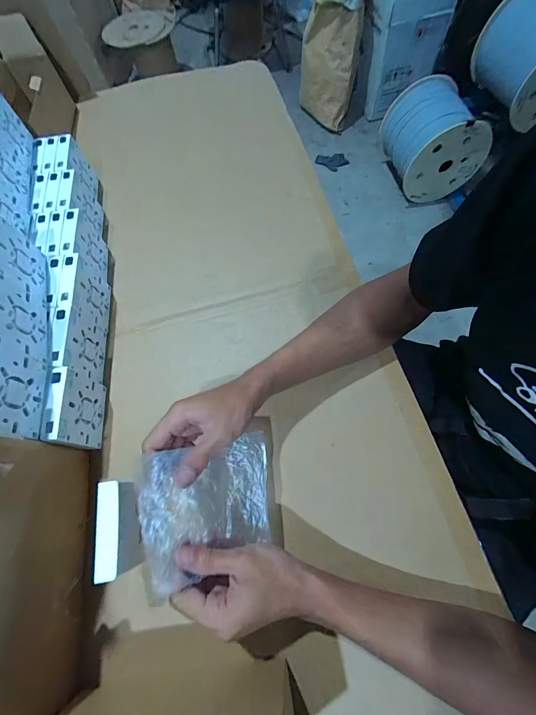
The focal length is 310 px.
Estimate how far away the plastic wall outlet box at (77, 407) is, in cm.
39.4
